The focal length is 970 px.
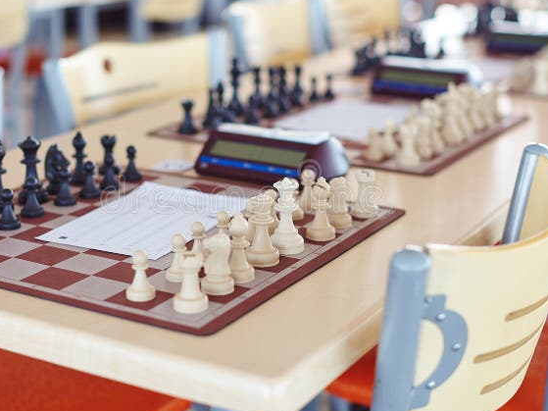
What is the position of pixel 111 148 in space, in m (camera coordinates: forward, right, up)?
(1.57, -0.27, 0.09)

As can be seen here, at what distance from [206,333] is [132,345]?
8 cm

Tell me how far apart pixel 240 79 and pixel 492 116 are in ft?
2.59

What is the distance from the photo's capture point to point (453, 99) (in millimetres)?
1927

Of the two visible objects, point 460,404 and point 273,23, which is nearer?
point 460,404

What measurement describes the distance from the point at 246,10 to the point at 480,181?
63.6 inches

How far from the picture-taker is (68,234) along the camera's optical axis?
4.37 feet

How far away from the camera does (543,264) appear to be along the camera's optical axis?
3.48 feet

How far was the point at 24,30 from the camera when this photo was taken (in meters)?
4.20

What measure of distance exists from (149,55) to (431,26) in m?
1.62

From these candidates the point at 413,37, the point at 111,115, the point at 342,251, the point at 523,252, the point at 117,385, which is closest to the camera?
the point at 523,252

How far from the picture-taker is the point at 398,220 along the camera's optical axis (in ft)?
4.71

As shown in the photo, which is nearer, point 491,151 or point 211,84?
point 491,151

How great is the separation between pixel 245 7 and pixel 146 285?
2.11 m

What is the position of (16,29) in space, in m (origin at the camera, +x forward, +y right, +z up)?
(4.14, -1.12, 0.76)

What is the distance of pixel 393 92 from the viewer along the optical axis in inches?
92.6

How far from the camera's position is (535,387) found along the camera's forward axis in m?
1.57

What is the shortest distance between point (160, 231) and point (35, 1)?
11.4 feet

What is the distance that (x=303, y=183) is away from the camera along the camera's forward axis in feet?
4.70

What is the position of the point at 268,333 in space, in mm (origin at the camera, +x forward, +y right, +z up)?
(1043, -6, -137)

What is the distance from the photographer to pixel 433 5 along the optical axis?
7.42 metres

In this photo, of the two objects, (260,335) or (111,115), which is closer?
(260,335)

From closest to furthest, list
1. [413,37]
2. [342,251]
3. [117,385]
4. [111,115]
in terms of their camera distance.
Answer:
[342,251] < [117,385] < [111,115] < [413,37]
